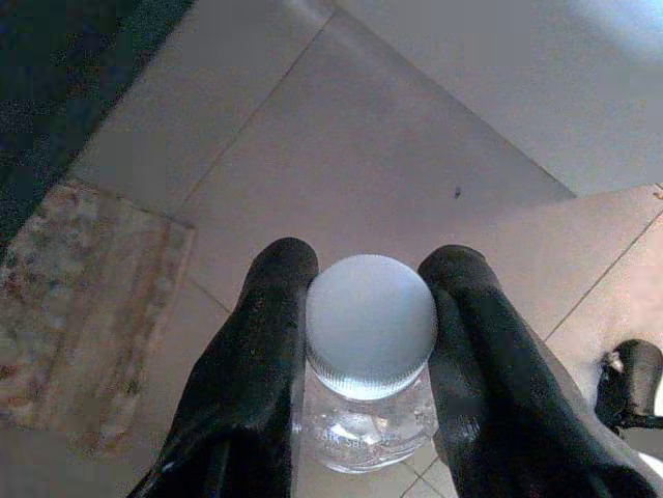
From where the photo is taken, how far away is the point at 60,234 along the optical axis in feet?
2.445

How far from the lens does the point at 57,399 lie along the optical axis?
2.439 ft

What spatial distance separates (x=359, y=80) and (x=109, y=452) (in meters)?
0.773

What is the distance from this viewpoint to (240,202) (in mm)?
720

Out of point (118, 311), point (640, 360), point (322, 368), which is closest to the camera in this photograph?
point (322, 368)

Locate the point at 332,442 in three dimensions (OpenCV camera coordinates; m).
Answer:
(-0.001, 0.055, 0.120)

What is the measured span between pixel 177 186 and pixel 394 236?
0.382m

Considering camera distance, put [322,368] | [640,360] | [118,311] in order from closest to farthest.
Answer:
[322,368], [640,360], [118,311]

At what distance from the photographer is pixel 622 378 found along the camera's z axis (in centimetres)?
62.1

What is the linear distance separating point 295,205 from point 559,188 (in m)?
0.422

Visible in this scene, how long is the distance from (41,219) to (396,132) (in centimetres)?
64.0

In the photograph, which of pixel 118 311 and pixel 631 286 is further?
pixel 118 311

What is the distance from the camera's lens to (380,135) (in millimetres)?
689

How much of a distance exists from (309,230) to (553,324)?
41.3 centimetres

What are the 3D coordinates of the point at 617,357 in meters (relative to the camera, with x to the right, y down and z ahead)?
(0.427, 0.165, 0.634)

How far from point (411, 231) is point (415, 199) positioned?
52 millimetres

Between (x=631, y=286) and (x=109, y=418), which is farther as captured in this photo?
(x=109, y=418)

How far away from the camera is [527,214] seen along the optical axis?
660 mm

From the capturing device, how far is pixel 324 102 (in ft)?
2.303

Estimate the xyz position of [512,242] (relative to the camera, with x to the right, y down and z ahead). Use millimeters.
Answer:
(278, -9, 662)

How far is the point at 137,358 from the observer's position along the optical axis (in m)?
0.731

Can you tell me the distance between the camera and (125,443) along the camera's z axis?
736mm

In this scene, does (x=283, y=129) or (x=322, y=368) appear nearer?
(x=322, y=368)
